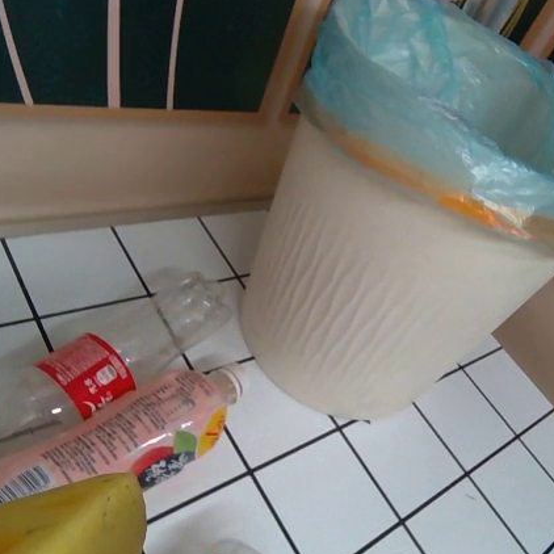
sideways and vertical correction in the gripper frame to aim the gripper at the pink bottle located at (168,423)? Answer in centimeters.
Aligning the claw with the pink bottle located at (168,423) in the gripper's own frame takes 12.5 centimeters left and 15.6 centimeters down.
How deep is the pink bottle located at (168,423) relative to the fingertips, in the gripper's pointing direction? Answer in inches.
Roughly 8.5 inches ahead of the tips.
